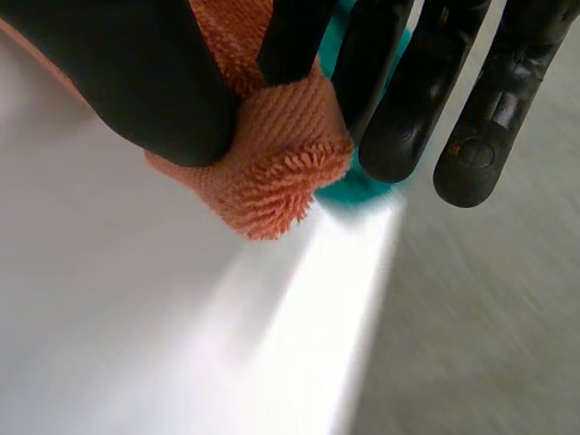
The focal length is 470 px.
Input: Of the surface at <65, 374> and the surface at <506, 423>, which lies nearer to the camera? Format: JSON
Output: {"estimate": "surface at <65, 374>"}
Input: How much distance separates the camera from the surface at <42, 198> (cm)? Format: JSON
Output: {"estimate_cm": 15.3}
Input: How far away does the surface at <362, 357> sit from the point where this was shot (cm)? Format: JSON
Output: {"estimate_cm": 98.5}
